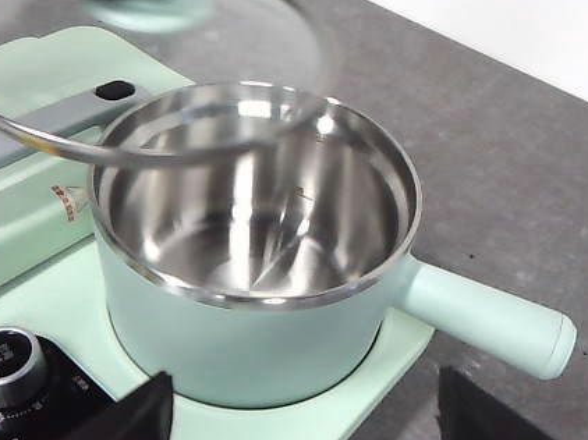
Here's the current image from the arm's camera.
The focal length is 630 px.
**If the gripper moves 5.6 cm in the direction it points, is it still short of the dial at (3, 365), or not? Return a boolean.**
true

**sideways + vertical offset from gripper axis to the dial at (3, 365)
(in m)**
left 0.136 m and down 0.083 m

